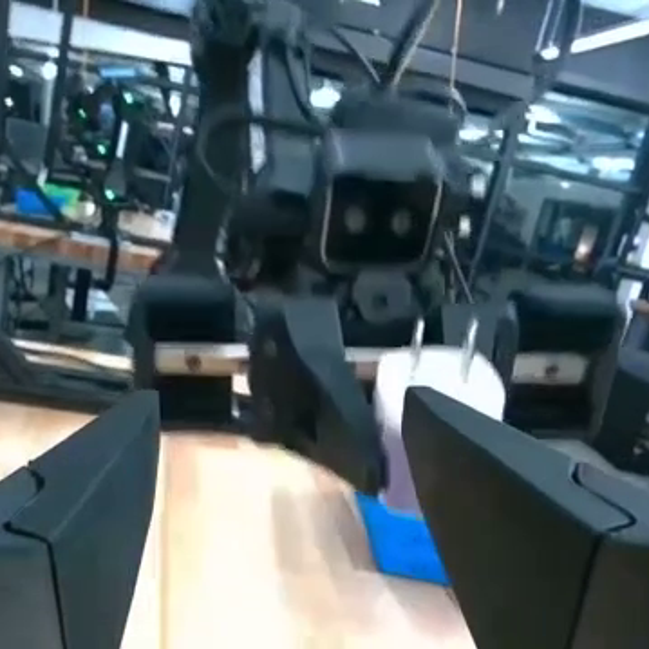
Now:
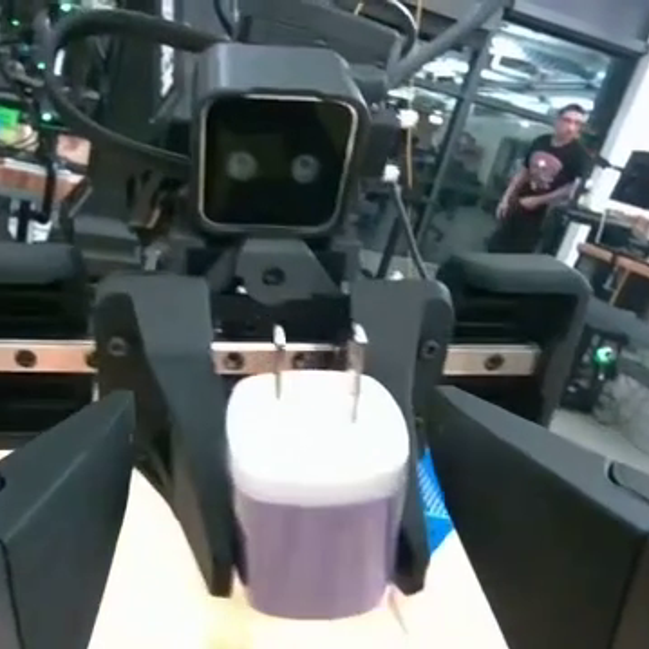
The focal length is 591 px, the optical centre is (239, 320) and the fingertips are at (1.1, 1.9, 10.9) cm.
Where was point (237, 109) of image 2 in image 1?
[351, 181]
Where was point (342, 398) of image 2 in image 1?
[457, 360]
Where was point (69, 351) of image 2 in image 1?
[223, 359]
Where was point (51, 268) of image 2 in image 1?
[213, 294]
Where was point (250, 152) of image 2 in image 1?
[361, 211]
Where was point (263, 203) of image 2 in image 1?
[370, 247]
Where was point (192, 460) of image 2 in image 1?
[340, 416]
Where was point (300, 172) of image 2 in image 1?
[398, 225]
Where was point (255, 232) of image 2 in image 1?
[365, 269]
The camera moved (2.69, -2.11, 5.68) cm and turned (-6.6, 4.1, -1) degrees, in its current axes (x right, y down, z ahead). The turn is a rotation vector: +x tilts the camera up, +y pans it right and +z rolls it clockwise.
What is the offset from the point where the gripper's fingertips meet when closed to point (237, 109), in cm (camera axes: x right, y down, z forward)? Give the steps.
Same point in image 1: (351, 181)
Lens distortion: small
With the camera's turn undone = (351, 181) rotated by (6.6, -4.1, 1) degrees = (314, 111)
Parallax in x = 314 - 237 = 77 px
Pixels from centre = 314 - 239 = 75 px
Depth = (focal length * move right - pixels from centre * move ahead) / parallax = (591 * 2.69 - 75 * 5.68) / 77 = (1589.79 - 426) / 77 = 1163.79 / 77 = 15.1 cm
Right of the camera = (x - centre x) * depth / focal length = (237 - 239) * 15.1 / 591 = -0.1 cm
Down from the camera = (y - centre y) * depth / focal length = (109 - 320) * 15.1 / 591 = -5.4 cm
Offset = (right, down, depth) - fingertips = (-0.1, -5.4, 15.1) - (1.1, 1.9, 10.9) = (-1.2, -7.3, 4.2) cm
Would closing now pinch that exact spot? no
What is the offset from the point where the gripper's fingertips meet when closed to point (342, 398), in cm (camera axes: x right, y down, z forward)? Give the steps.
Same point in image 1: (457, 360)
Lens distortion: small
With the camera's turn undone = (457, 360) rotated by (6.6, -4.1, 1) degrees = (410, 295)
Parallax in y = 295 - 398 = -103 px
Pixels from centre = 295 - 320 = -25 px
Depth = (focal length * move down - pixels from centre * move ahead) / parallax = (591 * (-2.11) - (-25) * 5.68) / (-103) = (-1247.01 - (-142)) / (-103) = -1105.01 / (-103) = 10.7 cm
Right of the camera = (x - centre x) * depth / focal length = (342 - 239) * 10.7 / 591 = 1.9 cm
Down from the camera = (y - centre y) * depth / focal length = (398 - 320) * 10.7 / 591 = 1.4 cm
Offset = (right, down, depth) - fingertips = (1.9, 1.4, 10.7) - (1.1, 1.9, 10.9) = (0.8, -0.5, -0.2) cm
Would closing now pinch that exact spot? yes
